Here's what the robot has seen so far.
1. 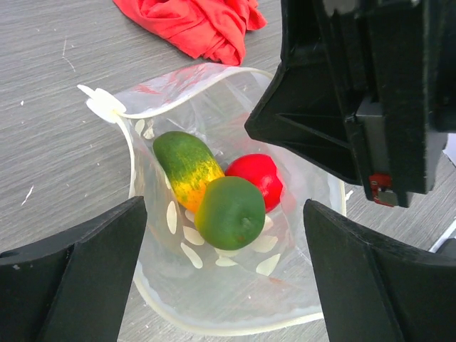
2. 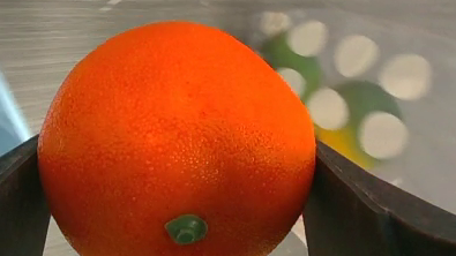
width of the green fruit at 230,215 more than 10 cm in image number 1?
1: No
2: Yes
1
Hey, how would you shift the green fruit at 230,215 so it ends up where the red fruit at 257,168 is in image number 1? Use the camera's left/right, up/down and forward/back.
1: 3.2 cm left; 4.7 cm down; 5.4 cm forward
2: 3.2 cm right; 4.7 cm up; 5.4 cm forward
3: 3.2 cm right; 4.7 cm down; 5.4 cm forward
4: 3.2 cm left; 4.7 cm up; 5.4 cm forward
2
